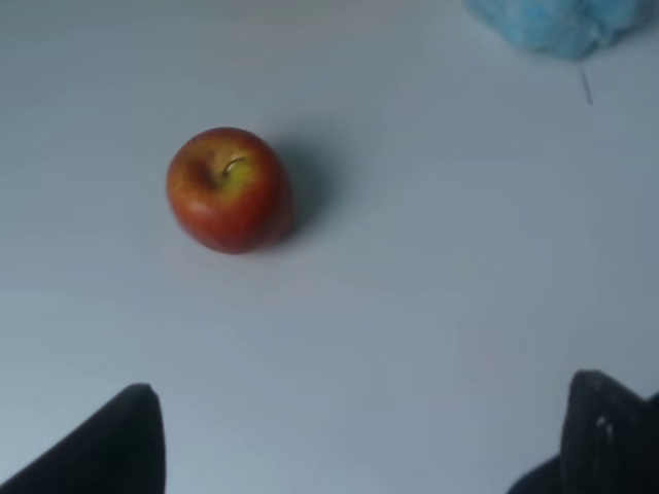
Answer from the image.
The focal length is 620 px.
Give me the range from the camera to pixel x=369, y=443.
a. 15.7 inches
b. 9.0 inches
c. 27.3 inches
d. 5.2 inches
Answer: a
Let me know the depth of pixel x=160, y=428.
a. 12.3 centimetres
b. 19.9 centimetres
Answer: a
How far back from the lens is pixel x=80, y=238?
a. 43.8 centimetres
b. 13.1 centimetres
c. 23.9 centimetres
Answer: a
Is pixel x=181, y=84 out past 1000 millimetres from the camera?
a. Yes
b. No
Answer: b
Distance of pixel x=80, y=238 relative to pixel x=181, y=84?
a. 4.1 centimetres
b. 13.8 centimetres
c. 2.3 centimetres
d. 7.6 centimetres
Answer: b
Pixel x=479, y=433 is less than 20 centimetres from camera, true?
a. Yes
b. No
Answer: b
